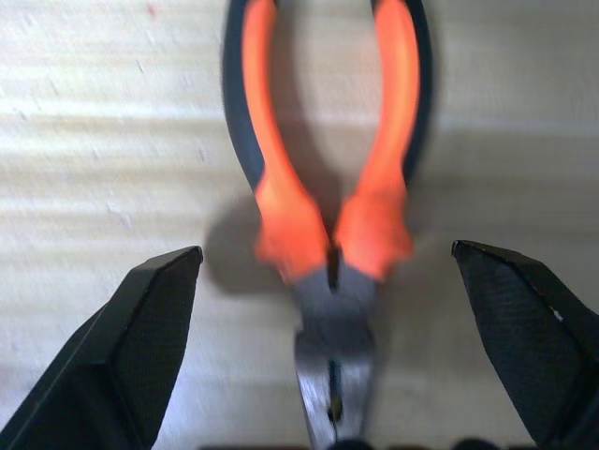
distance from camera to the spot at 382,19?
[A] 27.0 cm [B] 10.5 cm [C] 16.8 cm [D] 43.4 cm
[B]
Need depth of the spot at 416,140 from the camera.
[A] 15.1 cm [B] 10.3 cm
[B]
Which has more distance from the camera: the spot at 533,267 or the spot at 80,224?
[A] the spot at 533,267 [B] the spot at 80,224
[B]
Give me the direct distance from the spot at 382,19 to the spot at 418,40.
1.2 cm.
